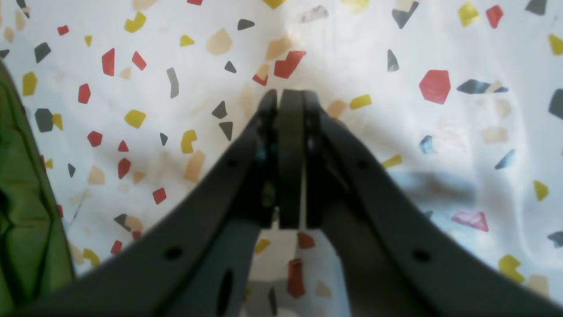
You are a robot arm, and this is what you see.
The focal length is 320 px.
Prompt: From the camera, how far is the point at [474, 151]? Use inches. Roughly is fine. Digits only.
Response: 5

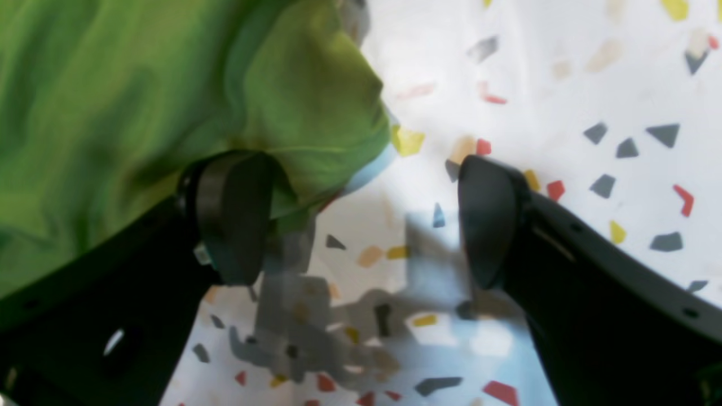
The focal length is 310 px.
Prompt: From the camera, how far is the point at [234, 218]? Use inches. Roughly is fine. Digits only.
Response: 3

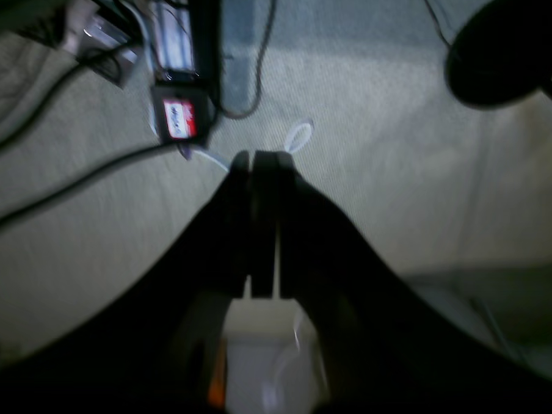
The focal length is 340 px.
Prompt: From the camera, how far is the point at [139, 121]? Use inches. Roughly is fine. Digits only.
Response: 23

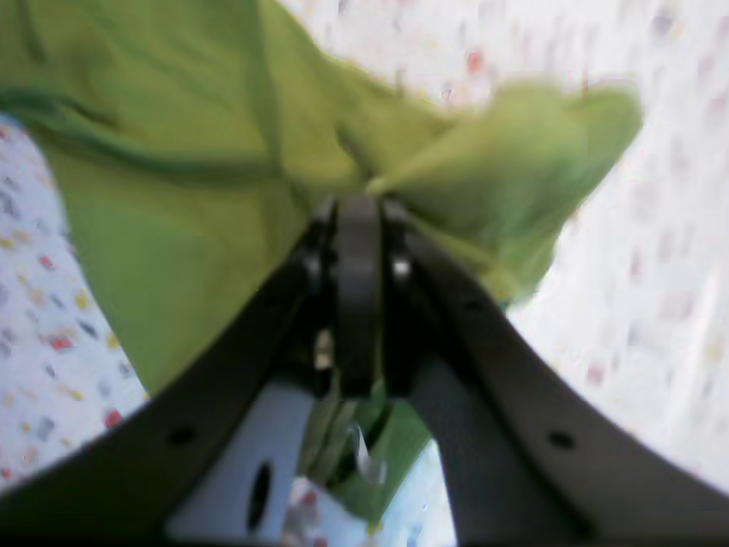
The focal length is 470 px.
Prompt: From the camera, how far is the point at [90, 300]? Use inches. Roughly is fine. Digits only.
Response: 13

